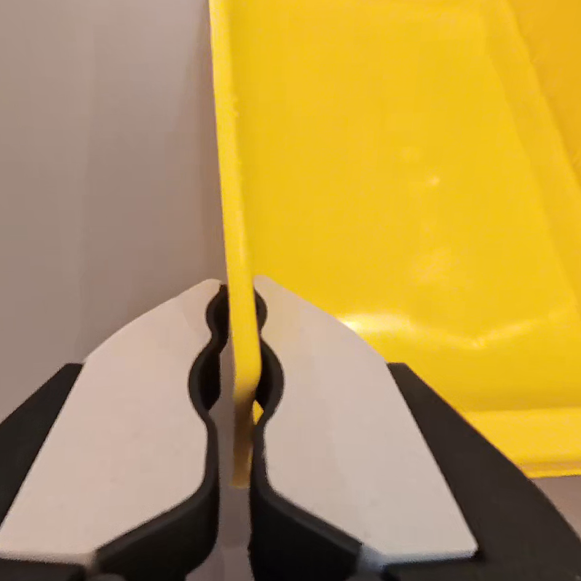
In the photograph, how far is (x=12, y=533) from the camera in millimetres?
60

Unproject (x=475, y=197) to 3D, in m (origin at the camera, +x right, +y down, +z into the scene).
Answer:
(0.088, -0.044, 0.256)

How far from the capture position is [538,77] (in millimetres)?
301

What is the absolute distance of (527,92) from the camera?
0.973 ft

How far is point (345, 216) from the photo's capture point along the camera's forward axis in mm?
234

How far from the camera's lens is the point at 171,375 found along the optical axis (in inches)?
3.51

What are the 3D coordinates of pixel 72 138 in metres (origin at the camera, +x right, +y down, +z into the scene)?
(-0.100, -0.069, 0.221)

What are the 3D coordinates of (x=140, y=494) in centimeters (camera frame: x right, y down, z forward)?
(-2.2, 2.9, 6.7)

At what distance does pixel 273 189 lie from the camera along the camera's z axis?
0.760 feet

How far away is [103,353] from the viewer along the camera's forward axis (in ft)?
0.31

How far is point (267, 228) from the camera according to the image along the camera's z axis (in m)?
0.22

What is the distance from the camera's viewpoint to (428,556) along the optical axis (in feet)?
0.21
